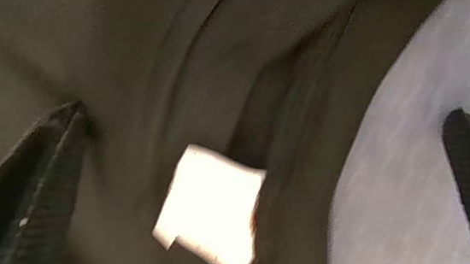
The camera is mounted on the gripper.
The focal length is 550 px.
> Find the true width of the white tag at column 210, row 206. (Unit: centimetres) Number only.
2.1
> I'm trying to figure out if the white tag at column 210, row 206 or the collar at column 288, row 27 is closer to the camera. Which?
collar
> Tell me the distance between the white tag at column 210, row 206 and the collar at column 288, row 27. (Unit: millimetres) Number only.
47
